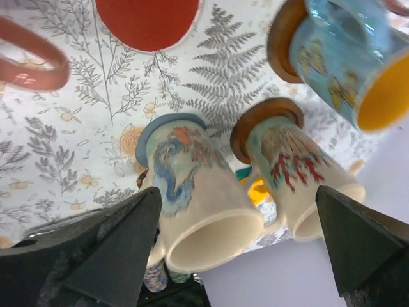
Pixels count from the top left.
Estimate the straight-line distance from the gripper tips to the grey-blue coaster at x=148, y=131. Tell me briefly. Estimated at 19.3 centimetres.
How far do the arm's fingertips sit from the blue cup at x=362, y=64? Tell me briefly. 14.8 centimetres.
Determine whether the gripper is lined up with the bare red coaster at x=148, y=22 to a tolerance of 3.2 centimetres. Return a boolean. False
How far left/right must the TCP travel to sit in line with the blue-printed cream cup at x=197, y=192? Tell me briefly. I'd say 3.5 centimetres to the left.
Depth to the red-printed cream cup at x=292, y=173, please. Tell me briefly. Maybe 29.8 centimetres.
